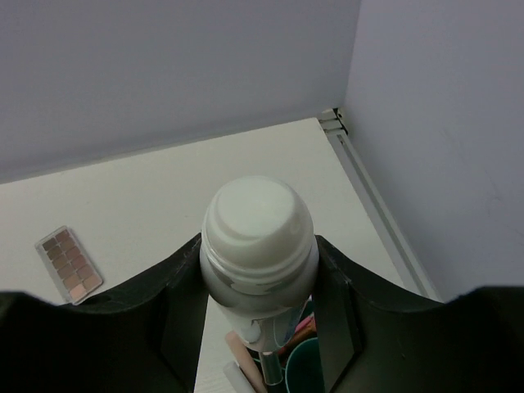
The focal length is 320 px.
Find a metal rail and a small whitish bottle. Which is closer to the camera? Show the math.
Metal rail: at (368, 188), depth ≈ 54.0 cm
Small whitish bottle: at (259, 238), depth ≈ 9.3 cm
Comparison: 9.3 < 54.0
Closer to the camera: small whitish bottle
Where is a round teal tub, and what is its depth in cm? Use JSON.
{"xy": [304, 367], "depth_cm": 28.5}
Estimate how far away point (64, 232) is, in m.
0.51
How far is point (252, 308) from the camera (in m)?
0.11
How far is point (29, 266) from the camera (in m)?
0.47
